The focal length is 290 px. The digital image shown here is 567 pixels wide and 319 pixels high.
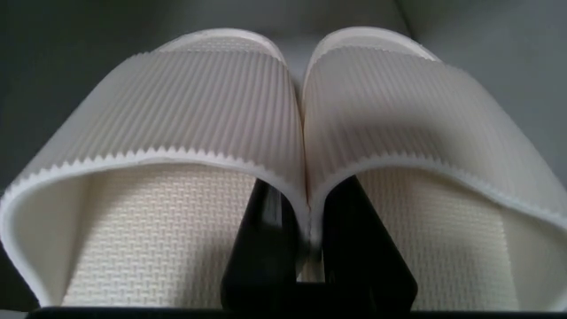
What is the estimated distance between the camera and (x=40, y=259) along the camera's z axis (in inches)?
4.17

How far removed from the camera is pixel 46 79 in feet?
0.673

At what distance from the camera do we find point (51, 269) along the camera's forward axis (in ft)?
0.362

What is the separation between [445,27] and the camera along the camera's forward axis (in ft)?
0.581

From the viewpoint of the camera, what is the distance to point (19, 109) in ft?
0.636

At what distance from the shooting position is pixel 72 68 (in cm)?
21.1

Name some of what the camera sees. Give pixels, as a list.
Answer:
- white slippers (204,124)
